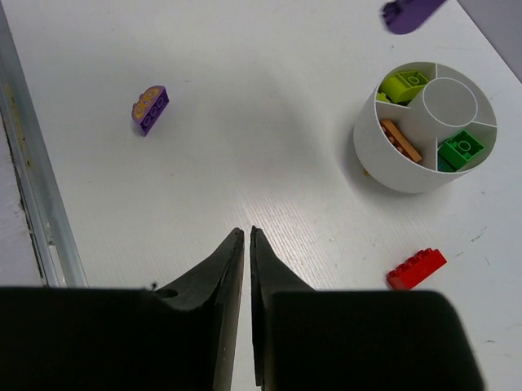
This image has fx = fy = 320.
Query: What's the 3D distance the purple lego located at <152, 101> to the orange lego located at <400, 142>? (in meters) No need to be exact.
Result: Straight line: 0.31 meters.
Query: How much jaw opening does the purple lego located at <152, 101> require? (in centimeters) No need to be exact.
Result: It measures about 3 centimeters.
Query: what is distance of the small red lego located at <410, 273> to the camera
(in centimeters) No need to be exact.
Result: Looks like 37 centimeters.
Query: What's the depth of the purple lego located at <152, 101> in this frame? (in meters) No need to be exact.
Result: 0.40 meters, roughly.
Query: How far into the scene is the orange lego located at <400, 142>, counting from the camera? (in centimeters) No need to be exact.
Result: Roughly 37 centimeters.
